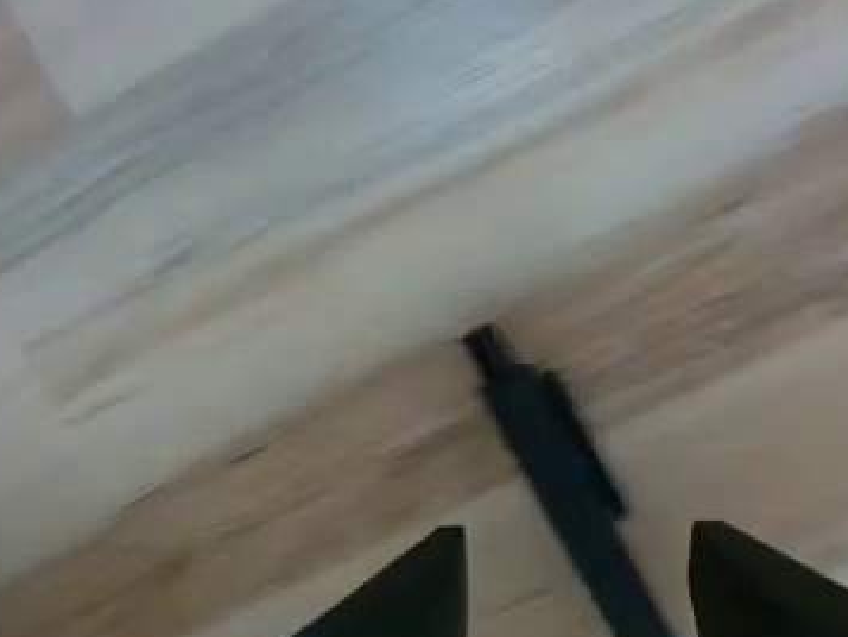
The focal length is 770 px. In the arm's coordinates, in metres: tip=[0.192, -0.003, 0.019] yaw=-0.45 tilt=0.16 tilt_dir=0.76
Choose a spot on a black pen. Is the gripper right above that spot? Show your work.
Black pen: pixel (554, 464)
Going straight down, the gripper lands at: (552, 496)
Error right in the image ≈ 0.000 m
Error up in the image ≈ 0.007 m
Image right, in the arm's axes = (cos(yaw), sin(yaw)) = (cos(-0.45), sin(-0.45)) = (0.900, -0.435)
Image up, in the arm's axes = (-sin(yaw), cos(yaw)) = (0.435, 0.900)
Move = error right * image right + error up * image up = 0.000 * (0.900, -0.435) + 0.007 * (0.435, 0.900) = (0.003, 0.006) m
Target = tip + move = (0.192, -0.003) + (0.003, 0.006) = (0.195, 0.003) m
Length of the move = sqrt(0.003^2 + 0.006^2) = 0.007 m
Lined up (within 0.02 m)? 0.007 < 0.02, so yes
